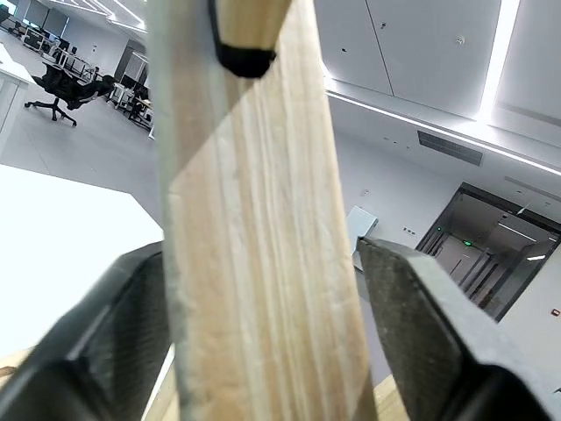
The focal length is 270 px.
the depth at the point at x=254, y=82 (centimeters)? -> roughly 7.4cm
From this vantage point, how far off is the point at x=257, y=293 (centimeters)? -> roughly 6.8cm
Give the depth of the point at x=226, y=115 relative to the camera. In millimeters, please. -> roughly 71mm
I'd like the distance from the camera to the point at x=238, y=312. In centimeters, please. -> roughly 6.6cm
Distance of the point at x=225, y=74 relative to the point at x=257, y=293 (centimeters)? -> roughly 5.9cm
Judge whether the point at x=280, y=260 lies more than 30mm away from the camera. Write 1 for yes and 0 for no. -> 1
